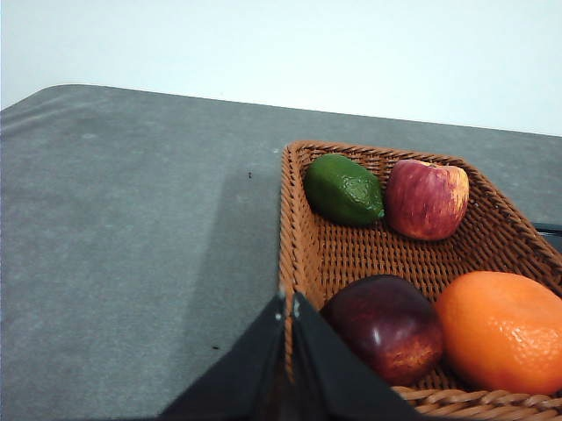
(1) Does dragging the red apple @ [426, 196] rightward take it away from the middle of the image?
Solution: yes
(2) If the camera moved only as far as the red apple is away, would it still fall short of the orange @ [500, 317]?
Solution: no
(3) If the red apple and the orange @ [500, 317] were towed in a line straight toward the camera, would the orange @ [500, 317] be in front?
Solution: yes
